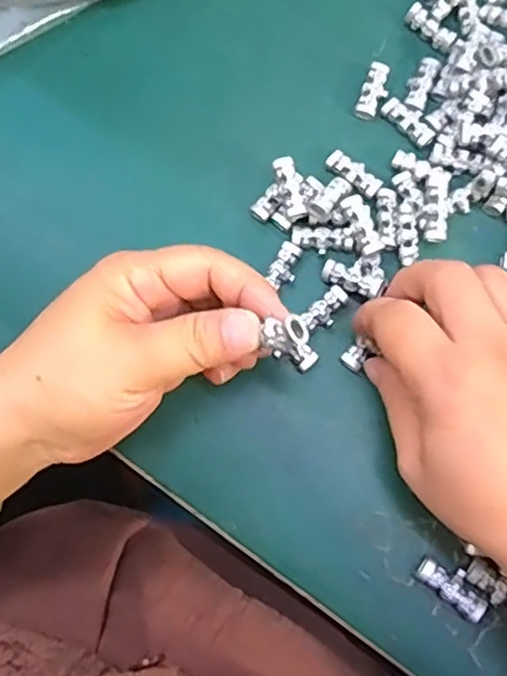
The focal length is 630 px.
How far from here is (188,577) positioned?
0.957ft

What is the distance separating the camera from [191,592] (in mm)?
286

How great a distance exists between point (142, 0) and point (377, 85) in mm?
140

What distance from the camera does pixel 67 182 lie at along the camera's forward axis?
318 millimetres

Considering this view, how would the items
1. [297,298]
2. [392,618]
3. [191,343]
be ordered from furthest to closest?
[297,298], [392,618], [191,343]

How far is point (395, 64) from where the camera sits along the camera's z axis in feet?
1.09

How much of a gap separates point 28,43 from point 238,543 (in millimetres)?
275

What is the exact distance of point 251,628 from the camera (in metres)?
0.28

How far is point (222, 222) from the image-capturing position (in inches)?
12.38

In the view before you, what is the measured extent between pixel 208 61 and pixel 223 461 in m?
0.21

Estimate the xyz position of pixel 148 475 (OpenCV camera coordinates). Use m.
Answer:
(-0.047, 0.062, 0.290)

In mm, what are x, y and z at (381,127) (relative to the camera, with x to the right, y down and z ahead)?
(66, -109, 321)

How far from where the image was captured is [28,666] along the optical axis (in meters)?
0.20

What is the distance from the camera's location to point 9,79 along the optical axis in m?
0.32

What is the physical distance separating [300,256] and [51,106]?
0.501 ft

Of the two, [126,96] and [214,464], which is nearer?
[214,464]

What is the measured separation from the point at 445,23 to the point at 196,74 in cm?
13.6

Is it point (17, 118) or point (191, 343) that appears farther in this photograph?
point (17, 118)

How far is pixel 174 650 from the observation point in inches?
10.24

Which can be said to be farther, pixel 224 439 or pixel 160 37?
pixel 160 37

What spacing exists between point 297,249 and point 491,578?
0.548 feet

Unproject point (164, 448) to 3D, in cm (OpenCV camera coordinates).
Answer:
(-4.0, 5.0, 29.2)

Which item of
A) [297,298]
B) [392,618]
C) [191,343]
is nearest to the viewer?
[191,343]
